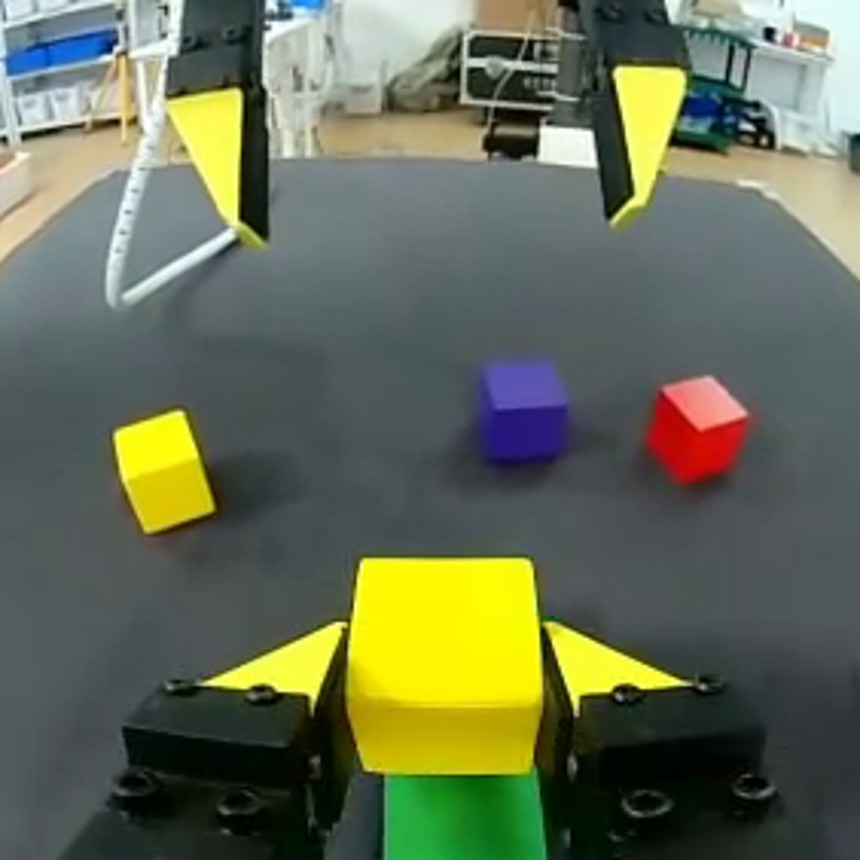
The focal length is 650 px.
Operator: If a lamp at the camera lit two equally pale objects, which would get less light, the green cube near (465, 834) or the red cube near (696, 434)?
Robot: the red cube
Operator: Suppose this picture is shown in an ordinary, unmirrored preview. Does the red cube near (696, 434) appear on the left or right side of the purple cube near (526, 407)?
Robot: right
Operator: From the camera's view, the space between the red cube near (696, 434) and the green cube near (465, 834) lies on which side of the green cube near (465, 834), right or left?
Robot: right
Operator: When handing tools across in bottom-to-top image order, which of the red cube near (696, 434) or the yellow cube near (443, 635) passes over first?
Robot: the yellow cube
